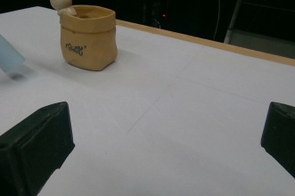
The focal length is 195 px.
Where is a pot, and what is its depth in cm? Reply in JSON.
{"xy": [88, 38], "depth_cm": 26.0}
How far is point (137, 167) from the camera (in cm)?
16.7
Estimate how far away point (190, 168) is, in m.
0.17
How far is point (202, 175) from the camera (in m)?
0.16
